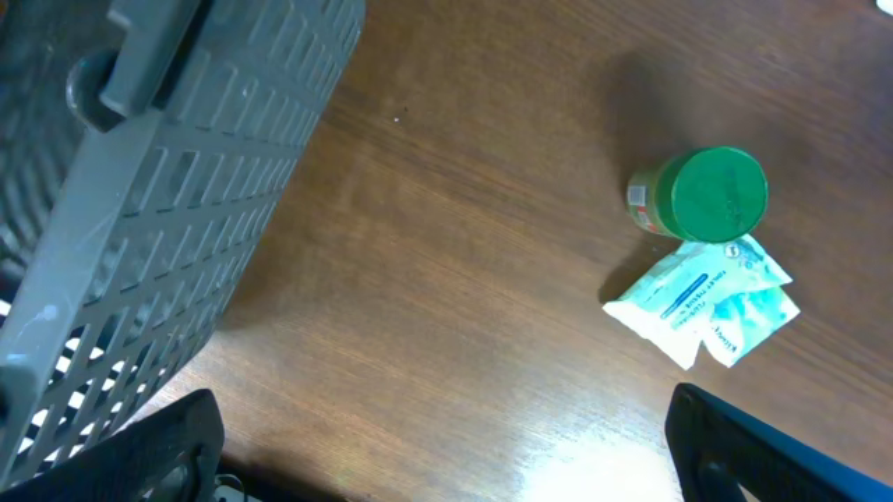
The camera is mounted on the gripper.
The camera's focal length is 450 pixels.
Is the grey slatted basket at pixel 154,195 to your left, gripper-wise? yes
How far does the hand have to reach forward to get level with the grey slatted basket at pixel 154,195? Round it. about 9 cm
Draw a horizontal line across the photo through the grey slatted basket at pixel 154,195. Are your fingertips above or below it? below
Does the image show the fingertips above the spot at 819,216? no
